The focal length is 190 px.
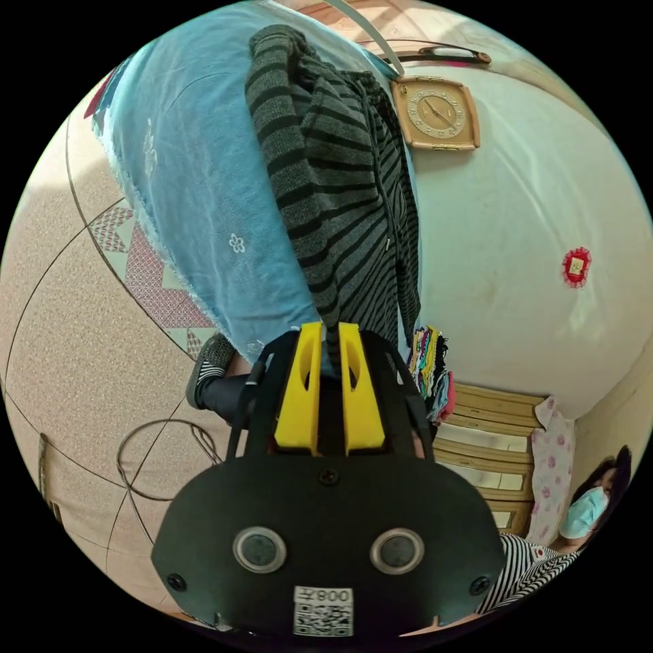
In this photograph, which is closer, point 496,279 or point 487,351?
point 496,279

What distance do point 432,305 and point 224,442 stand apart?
8.013 ft

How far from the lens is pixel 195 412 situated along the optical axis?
103.6cm

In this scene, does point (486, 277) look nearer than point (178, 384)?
No

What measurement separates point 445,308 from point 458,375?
4.568ft

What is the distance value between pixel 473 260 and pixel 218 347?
2168 millimetres

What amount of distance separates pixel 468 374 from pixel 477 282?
5.350 ft

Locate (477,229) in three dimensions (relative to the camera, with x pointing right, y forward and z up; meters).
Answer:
(1.253, 1.196, 0.875)

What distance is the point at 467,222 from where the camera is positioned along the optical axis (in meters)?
1.202

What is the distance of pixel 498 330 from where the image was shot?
5.668 feet

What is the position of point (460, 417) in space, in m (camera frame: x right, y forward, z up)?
(2.019, 2.374, -1.318)

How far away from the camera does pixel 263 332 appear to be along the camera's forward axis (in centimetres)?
53.6

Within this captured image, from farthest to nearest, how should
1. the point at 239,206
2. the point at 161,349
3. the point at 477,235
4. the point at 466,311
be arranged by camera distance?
the point at 466,311 → the point at 477,235 → the point at 161,349 → the point at 239,206

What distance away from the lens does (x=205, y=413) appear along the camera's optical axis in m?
1.096

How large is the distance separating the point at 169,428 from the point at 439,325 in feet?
9.158

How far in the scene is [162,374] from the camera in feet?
2.808

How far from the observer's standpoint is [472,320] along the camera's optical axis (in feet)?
6.019

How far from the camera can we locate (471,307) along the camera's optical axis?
5.700 ft

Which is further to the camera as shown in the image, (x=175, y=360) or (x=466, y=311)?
(x=466, y=311)

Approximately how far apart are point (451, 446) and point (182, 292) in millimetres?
3540

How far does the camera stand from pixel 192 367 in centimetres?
99.4

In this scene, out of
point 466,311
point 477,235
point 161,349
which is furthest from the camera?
point 466,311

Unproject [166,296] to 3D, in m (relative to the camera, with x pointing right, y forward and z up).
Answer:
(-0.905, 0.821, 0.197)
